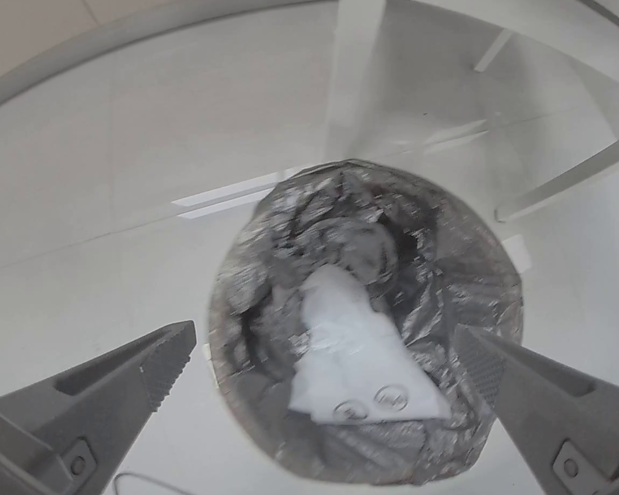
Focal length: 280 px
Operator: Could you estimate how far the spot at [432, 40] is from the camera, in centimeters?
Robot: About 50.8 centimeters from the camera.
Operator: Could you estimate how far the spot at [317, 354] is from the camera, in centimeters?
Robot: About 20.0 centimeters from the camera.
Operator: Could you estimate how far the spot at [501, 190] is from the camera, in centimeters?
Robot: About 47.1 centimeters from the camera.
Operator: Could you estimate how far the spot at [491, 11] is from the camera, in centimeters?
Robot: About 10.5 centimeters from the camera.
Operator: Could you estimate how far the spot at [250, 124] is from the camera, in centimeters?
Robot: About 46.6 centimeters from the camera.
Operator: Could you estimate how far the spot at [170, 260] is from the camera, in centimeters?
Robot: About 43.1 centimeters from the camera.
